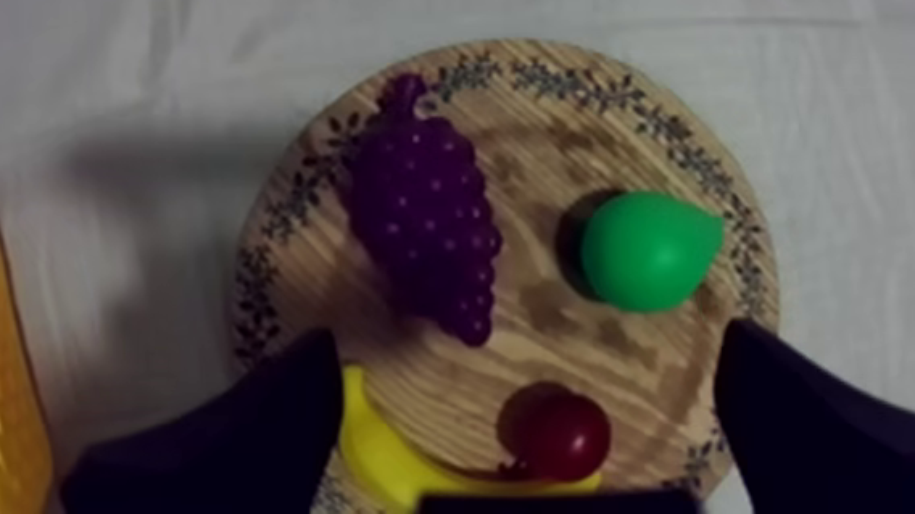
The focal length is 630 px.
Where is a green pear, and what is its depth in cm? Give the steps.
Location: (650, 248)
Edges: (583, 231), (707, 273)
Apparent size = √((707 - 583)² + (273 - 231)²) = 131 px
Actual size ≈ 7.0 cm
Distance = focal length · actual size / apparent size = 630 · 7.0 / 131 = 33.7 cm
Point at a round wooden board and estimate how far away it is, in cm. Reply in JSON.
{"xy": [538, 87], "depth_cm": 35.2}
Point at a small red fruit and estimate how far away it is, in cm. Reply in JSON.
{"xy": [559, 432], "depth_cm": 30.5}
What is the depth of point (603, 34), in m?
0.38
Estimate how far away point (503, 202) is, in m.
0.35
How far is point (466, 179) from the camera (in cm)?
29.5
